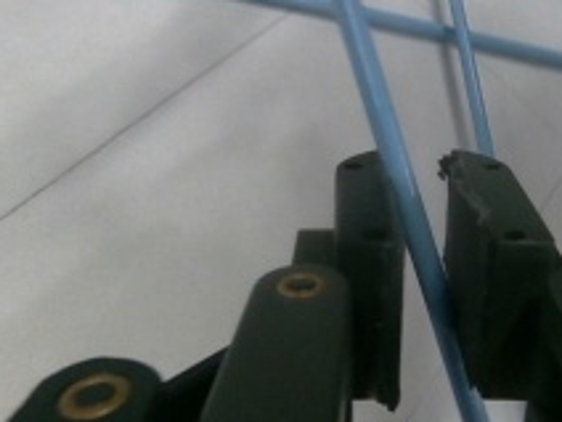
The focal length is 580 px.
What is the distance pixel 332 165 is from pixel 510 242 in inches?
3.14

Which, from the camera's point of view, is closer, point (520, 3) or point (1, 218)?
point (1, 218)

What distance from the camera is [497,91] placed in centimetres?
17.8

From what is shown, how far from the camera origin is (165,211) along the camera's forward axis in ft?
0.442

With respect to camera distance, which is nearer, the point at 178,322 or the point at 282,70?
the point at 178,322

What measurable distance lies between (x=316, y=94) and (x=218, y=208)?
0.147 ft

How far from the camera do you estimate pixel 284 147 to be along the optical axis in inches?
5.90

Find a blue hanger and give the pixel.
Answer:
(401, 187)

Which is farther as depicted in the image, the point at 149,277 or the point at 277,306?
the point at 149,277

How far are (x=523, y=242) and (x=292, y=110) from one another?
0.091 metres

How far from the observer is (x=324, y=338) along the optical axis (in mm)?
64

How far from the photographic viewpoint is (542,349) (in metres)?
0.075

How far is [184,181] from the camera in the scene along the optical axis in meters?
0.139

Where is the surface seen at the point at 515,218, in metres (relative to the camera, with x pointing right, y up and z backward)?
(0.035, -0.001, -0.082)

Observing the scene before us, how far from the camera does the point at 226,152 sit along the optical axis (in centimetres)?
14.5

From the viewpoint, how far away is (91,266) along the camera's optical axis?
126 mm

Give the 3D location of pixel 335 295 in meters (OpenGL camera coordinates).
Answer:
(0.007, -0.011, -0.072)

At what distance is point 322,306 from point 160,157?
0.265 ft
